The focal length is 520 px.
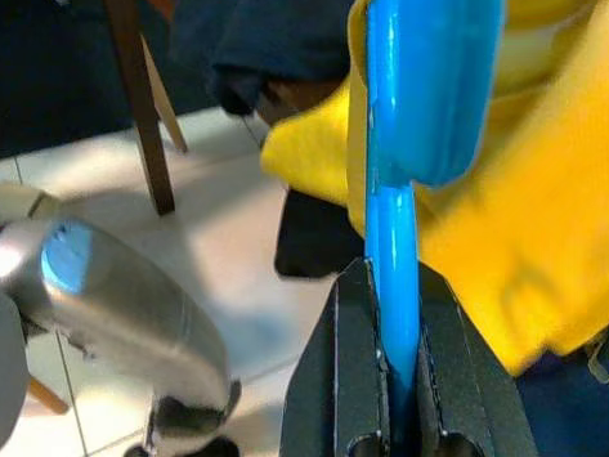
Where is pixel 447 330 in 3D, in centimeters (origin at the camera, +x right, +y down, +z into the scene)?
(2.2, 1.5, 7.9)

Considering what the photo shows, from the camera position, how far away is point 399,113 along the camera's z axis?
0.065 m

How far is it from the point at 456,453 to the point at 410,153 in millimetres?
38

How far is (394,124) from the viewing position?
67mm

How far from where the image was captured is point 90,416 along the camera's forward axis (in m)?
0.997

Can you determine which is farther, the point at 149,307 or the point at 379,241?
the point at 149,307

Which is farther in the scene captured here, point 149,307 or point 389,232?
point 149,307

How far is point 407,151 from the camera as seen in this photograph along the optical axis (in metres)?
0.066

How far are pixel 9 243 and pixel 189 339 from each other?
17.7 cm

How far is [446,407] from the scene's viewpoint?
67 mm

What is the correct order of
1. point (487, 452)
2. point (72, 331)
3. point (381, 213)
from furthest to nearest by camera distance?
point (72, 331), point (381, 213), point (487, 452)

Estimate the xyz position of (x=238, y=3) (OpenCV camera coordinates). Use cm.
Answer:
(-5.6, -19.1, 44.2)

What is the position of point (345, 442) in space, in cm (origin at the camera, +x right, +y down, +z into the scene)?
(0.5, 2.6, 6.5)

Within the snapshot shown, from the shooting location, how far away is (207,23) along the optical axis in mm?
459

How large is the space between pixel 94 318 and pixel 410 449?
1.254ft

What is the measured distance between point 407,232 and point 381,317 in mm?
14

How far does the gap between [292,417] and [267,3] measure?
0.425 meters

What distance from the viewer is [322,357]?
7.9 cm

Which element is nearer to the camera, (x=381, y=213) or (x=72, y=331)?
(x=381, y=213)

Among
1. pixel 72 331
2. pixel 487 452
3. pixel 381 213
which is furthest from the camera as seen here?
pixel 72 331

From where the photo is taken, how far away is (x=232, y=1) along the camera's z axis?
450mm

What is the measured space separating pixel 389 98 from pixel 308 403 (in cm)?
4.2

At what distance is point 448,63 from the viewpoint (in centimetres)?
5.8
